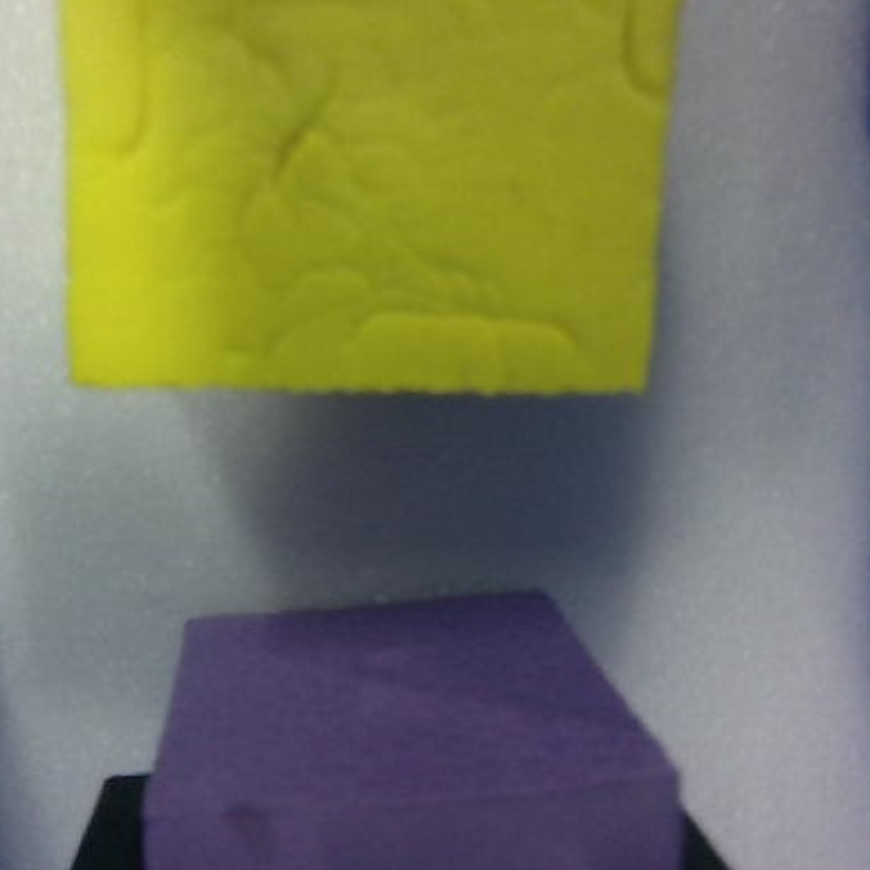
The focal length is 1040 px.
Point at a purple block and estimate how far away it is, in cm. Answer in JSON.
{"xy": [409, 772], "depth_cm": 11.1}
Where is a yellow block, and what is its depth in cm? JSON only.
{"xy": [371, 133], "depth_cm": 9.7}
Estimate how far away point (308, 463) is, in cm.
17.1
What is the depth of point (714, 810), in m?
0.187
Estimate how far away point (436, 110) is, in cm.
9.7
